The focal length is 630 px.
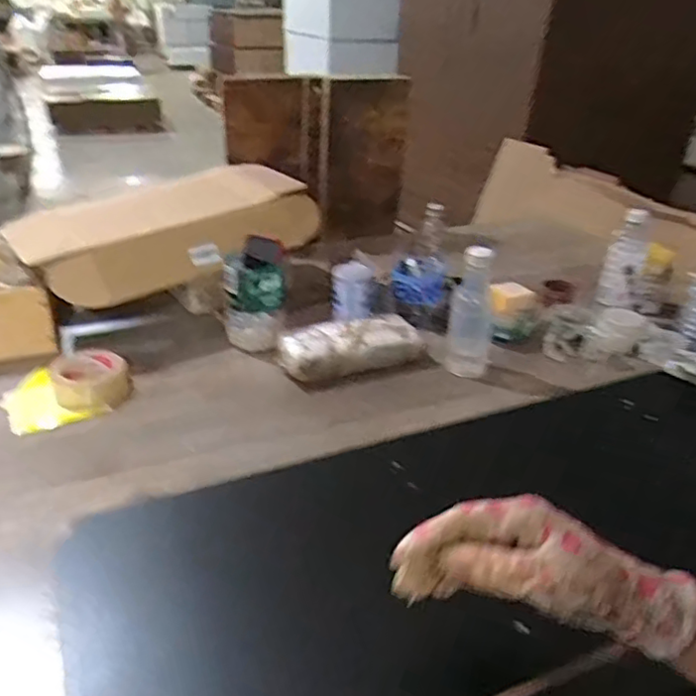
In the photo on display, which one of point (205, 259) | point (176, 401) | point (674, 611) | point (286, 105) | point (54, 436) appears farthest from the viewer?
point (286, 105)

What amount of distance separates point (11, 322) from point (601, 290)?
110.8 centimetres

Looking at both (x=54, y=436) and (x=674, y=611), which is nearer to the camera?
(x=674, y=611)

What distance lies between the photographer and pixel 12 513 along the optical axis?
2.419 ft

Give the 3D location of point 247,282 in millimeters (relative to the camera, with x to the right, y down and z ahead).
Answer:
(-170, -112, 1062)

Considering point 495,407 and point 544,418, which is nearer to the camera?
point 544,418

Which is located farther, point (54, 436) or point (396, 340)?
point (396, 340)

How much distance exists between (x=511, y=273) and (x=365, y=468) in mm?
973

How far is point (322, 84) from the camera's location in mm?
1462

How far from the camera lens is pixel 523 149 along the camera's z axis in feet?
7.13

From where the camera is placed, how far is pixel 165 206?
130.7 centimetres

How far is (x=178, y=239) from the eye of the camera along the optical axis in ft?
3.56

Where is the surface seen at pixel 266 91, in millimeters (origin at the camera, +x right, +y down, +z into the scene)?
(-191, -598, 1463)

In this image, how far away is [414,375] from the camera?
106.6cm

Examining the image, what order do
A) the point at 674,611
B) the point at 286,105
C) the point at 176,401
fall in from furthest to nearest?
1. the point at 286,105
2. the point at 176,401
3. the point at 674,611

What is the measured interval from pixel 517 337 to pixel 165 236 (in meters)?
0.67

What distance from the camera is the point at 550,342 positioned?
1.19m

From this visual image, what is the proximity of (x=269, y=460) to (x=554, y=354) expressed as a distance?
1.986 feet

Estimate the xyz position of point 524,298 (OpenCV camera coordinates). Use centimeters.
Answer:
(33.6, -9.3, 119.2)

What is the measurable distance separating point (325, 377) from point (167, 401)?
257mm

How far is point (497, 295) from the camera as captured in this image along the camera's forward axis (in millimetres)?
1175

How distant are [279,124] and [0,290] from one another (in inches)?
30.47

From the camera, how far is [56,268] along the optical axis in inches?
39.26
